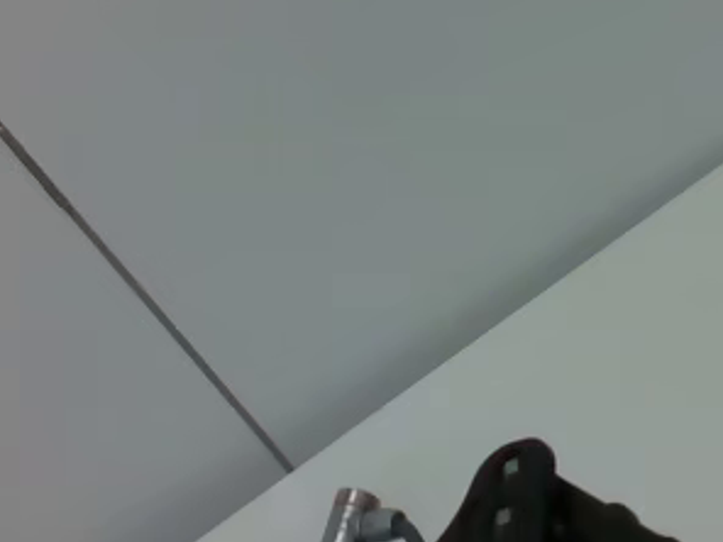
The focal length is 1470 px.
- distance camera to the surface at (567, 423): 65.1 cm
- sensor-to-surface at (289, 20) distance: 66.4 cm
- distance camera to the surface at (40, 462): 71.7 cm
- the surface at (704, 352) z distance from camera: 63.6 cm
- deeper object, the surface at (628, 499) vs the surface at (257, 472): the surface at (257, 472)
- the surface at (321, 435) depth (from camera): 75.3 cm
- measured distance the surface at (628, 499) to the surface at (257, 472): 22.4 cm
- the surface at (704, 352) distance from the surface at (289, 20): 23.6 cm
